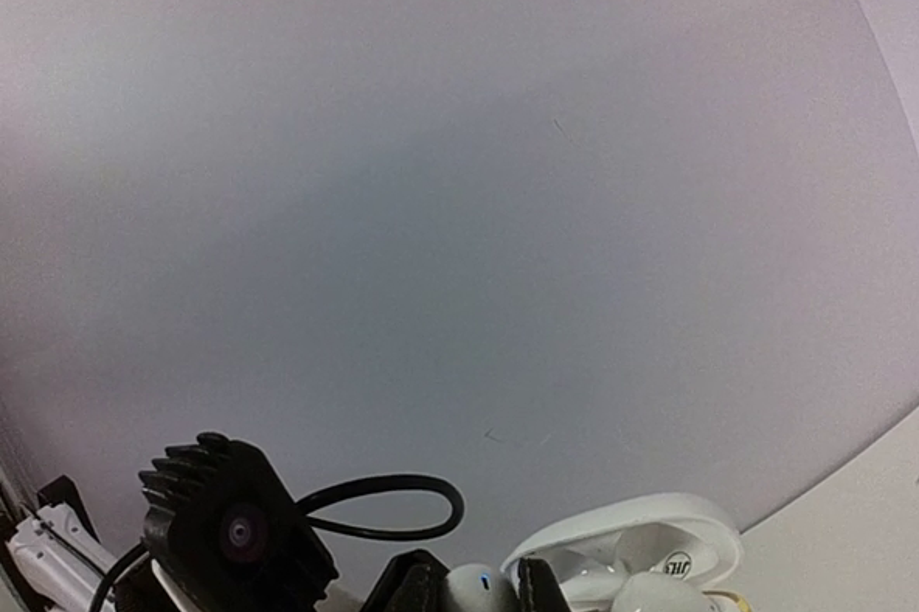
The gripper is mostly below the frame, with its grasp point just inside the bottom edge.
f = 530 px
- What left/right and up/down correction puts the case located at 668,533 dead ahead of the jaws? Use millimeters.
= right 35; up 10
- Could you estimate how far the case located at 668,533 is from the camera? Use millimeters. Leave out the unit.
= 92
